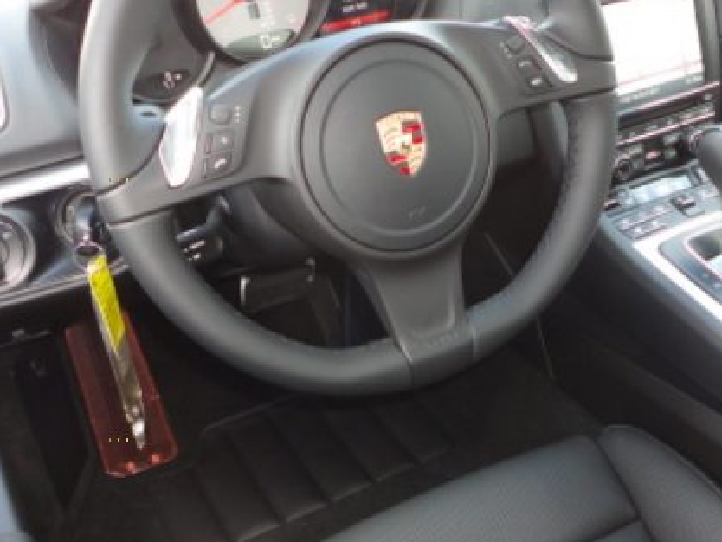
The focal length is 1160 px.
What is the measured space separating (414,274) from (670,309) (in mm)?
449

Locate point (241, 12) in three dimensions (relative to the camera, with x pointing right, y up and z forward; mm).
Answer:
(-140, 305, 1417)

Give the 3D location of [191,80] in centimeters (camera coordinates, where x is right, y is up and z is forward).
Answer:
(-20, 23, 142)

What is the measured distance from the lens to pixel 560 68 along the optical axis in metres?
1.31

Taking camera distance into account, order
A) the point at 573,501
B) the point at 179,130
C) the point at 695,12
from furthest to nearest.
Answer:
the point at 695,12 → the point at 573,501 → the point at 179,130

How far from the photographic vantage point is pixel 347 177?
46.7 inches

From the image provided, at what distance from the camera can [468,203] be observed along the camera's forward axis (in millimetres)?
1241

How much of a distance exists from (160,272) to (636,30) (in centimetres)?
88

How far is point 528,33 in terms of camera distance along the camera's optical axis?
4.30ft

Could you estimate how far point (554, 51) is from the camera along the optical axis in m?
1.32

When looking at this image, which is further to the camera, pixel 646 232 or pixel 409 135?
pixel 646 232

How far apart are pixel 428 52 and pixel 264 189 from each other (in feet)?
0.74

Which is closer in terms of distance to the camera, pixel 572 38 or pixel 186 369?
pixel 572 38

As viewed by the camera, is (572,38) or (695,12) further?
(695,12)

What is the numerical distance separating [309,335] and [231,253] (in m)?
0.60

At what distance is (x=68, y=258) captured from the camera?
1.43 meters

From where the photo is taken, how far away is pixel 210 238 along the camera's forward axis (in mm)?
1416

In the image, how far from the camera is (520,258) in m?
1.77

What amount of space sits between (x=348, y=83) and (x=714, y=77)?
82 cm

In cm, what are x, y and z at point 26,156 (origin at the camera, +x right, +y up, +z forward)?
(-38, 13, 137)

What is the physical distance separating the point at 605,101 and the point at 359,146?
1.10 ft

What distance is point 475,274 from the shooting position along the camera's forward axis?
6.10 ft

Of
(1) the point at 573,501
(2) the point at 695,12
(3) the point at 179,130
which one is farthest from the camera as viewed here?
(2) the point at 695,12
